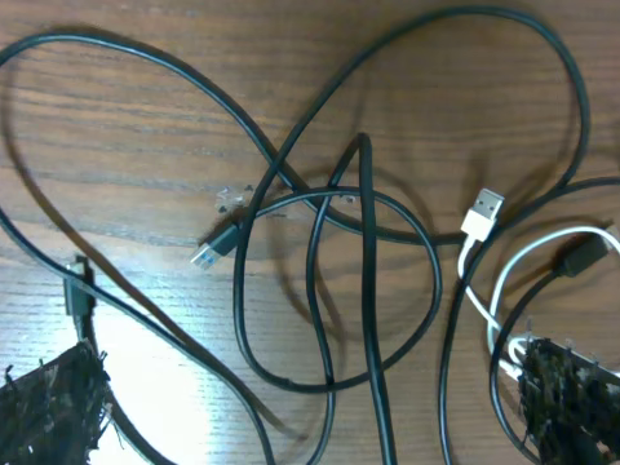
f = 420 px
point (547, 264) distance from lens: 25.0 centimeters
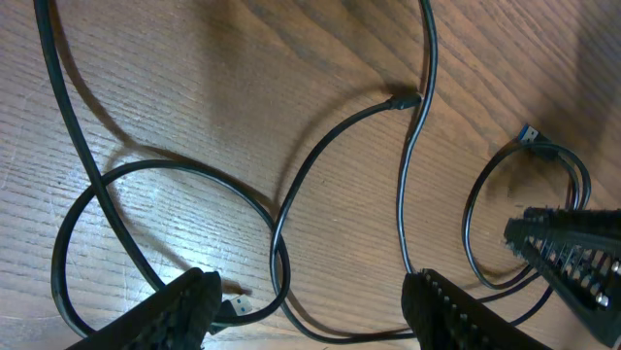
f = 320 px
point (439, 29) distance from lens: 19.5 centimeters
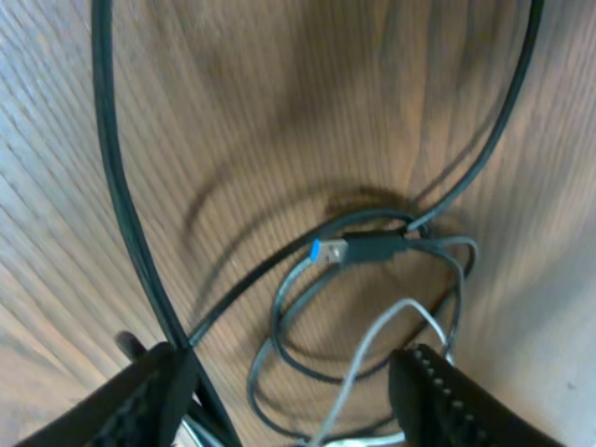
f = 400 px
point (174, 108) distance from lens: 13.7 centimeters
